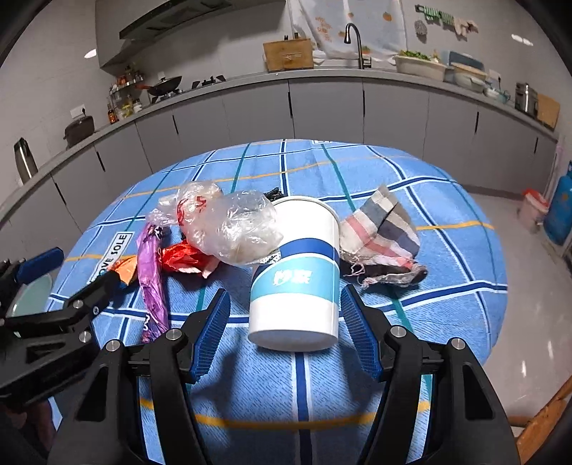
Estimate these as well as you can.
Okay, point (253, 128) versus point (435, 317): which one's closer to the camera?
point (435, 317)
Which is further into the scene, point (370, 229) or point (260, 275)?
point (370, 229)
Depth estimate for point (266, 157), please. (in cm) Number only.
39.0
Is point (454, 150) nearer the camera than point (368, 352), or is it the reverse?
point (368, 352)
